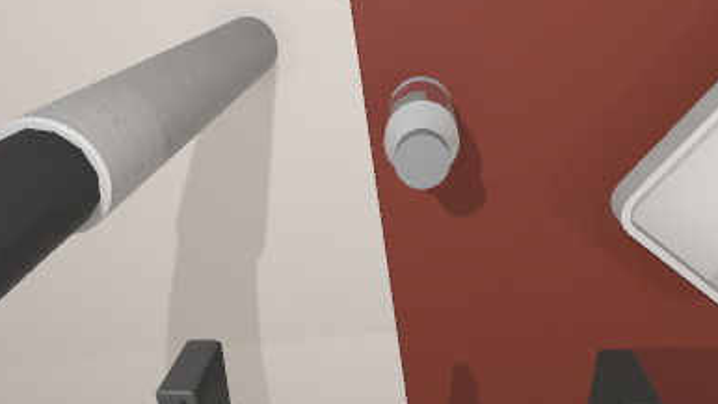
In order to align with the surface at (428, 287), should the arm translate left or right?
It's right for the surface at (428, 287).

The bottle at (421, 133) relative to the end effector axis, up/down, as seen from the wrist camera?
Nudge it 9 mm up.

whats the distance to the surface at (400, 103) from the gripper fingers
About 263 mm from the surface at (400, 103).

how far is the bottle at (421, 133) off the gripper centerline, left or right?
I'd say 5 mm right.

How much further along its pointing direction must the tool tip go to reach the level of the bottle at (421, 133)?
Looks like 209 mm.

